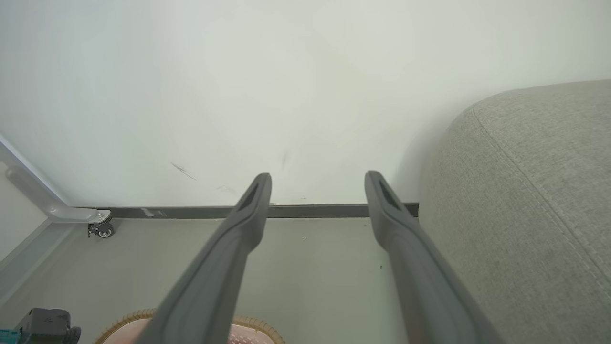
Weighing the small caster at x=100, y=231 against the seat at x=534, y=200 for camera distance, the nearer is the seat.
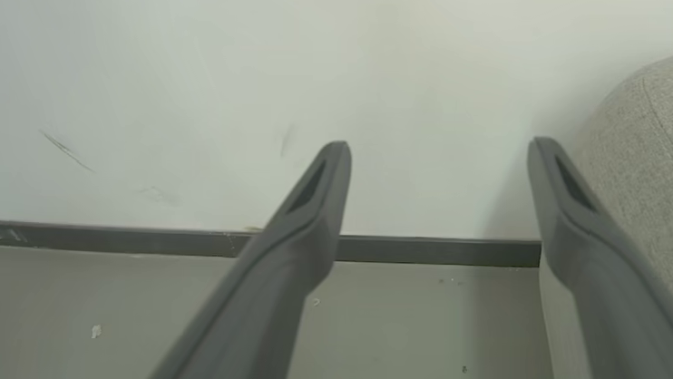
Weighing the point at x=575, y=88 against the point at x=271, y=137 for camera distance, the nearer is the point at x=575, y=88.
